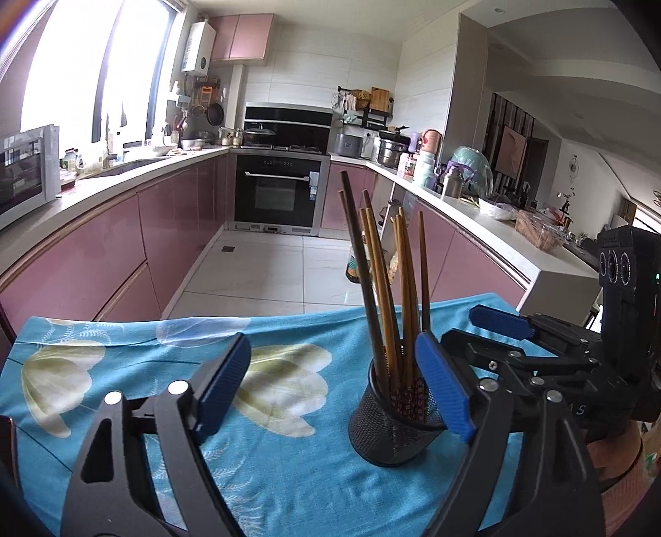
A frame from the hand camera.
Relative to the camera, point (490, 215) sits at a depth of 0.88 metres.
Relative to the camera, point (423, 418) sits at a depth of 0.18 metres.
Relative to the camera, point (294, 97) sits at a depth of 2.18 metres.
Relative to the camera, point (451, 81) sits at a depth of 1.23 metres.
